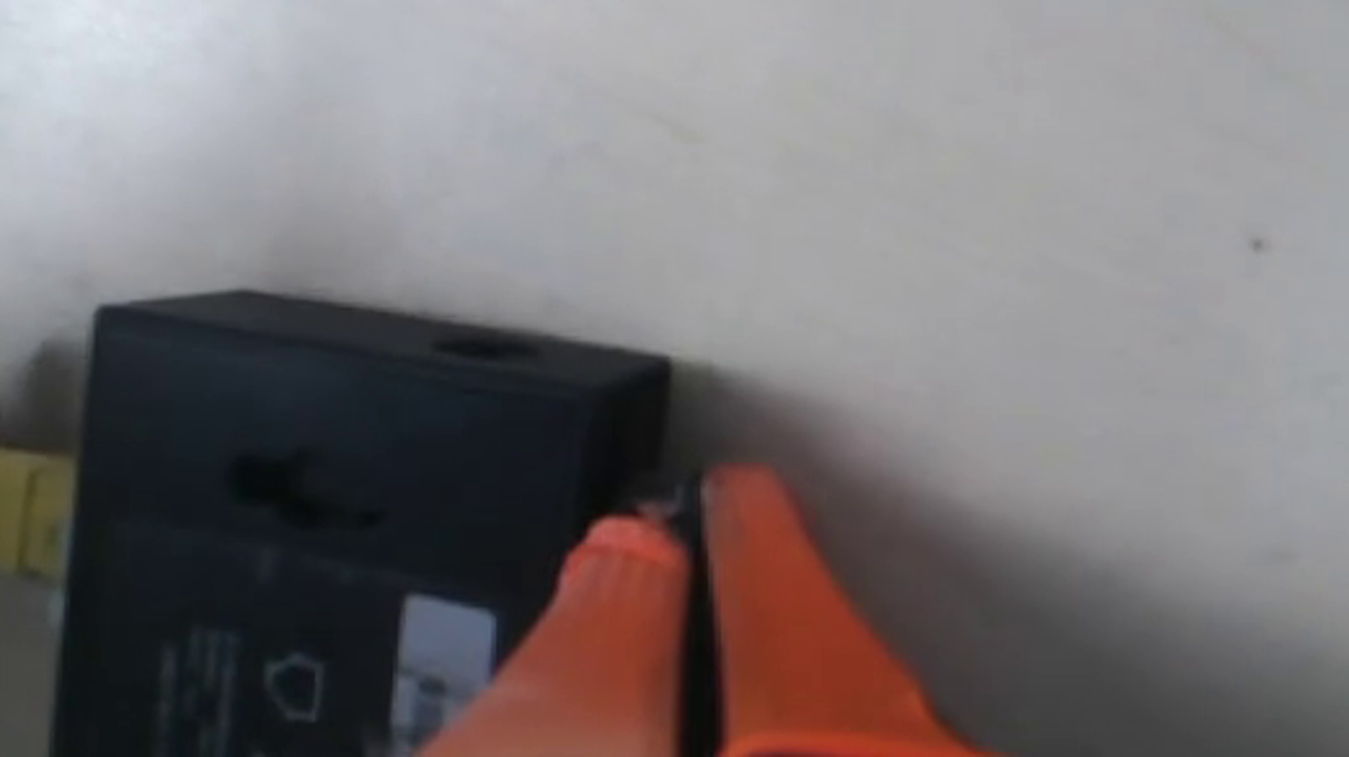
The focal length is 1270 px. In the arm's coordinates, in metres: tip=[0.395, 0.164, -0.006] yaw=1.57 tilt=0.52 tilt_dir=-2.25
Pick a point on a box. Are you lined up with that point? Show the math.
Box: pixel (321, 536)
Where the gripper would land: (737, 534)
Gap right in the picture: about -0.027 m
Gap up in the picture: about 0.004 m
Picture right, in the arm's axes = (cos(yaw), sin(yaw)) = (cos(1.57), sin(1.57)) = (0.001, 1.000)
Picture up, in the arm's axes = (-sin(yaw), cos(yaw)) = (-1.000, 0.001)
Move = gap right * picture right + gap up * picture up = -0.027 * (0.001, 1.000) + 0.004 * (-1.000, 0.001) = (-0.004, -0.027) m
Goal = tip + move = (0.395, 0.164) + (-0.004, -0.027) = (0.391, 0.137) m
Distance to move = sqrt((-0.004)^2 + (-0.027)^2) = 0.027 m
Lined up (within 0.02 m)? 0.027 >= 0.02, so no
